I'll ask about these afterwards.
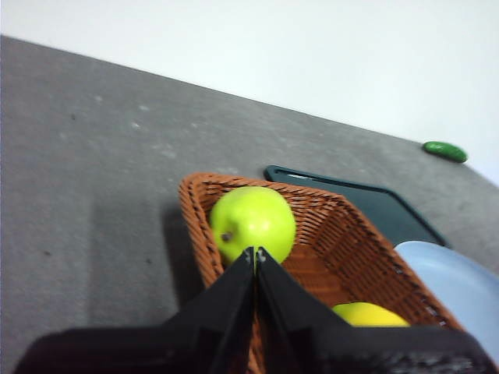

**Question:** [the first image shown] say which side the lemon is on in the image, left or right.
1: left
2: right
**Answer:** 2

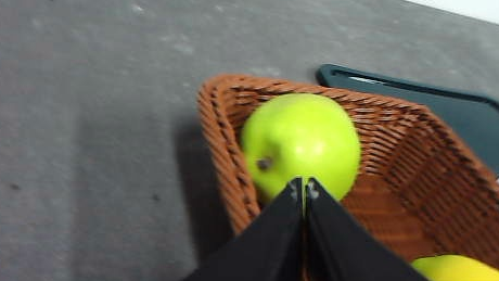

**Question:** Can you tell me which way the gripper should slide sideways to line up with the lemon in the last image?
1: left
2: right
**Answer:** 2

